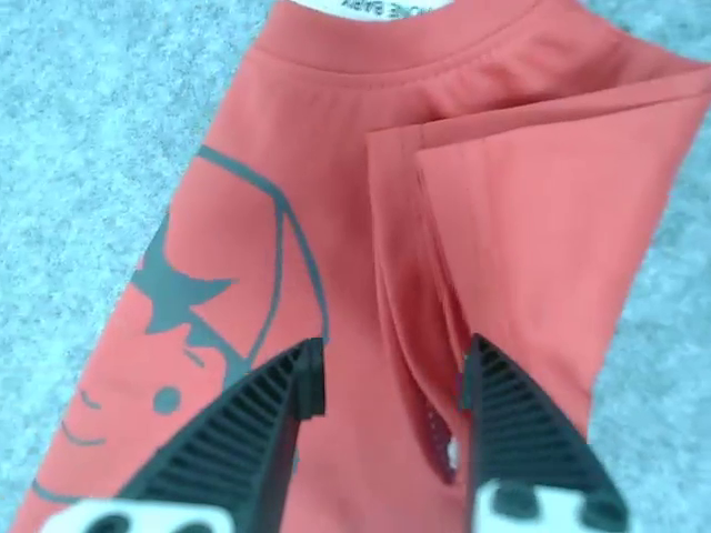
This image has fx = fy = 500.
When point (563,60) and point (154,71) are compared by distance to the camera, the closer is point (563,60).
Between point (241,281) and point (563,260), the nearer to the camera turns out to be point (563,260).
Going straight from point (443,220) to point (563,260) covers 3 cm.
